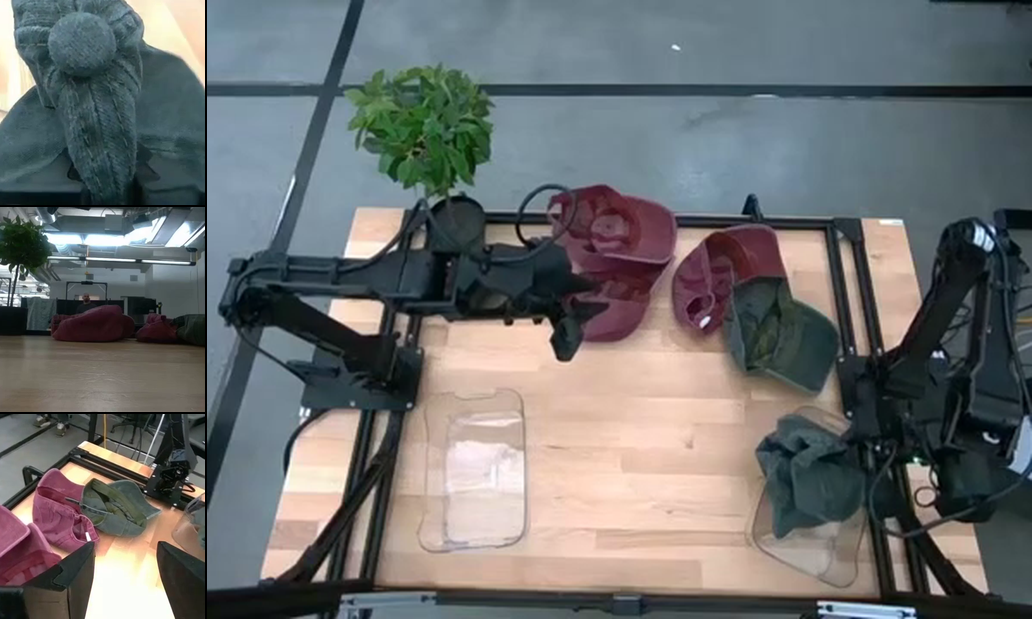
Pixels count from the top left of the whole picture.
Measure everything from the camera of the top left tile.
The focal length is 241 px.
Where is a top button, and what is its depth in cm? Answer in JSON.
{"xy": [80, 34], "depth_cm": 5.7}
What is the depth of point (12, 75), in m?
0.419
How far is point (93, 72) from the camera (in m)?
0.059
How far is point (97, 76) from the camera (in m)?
0.060
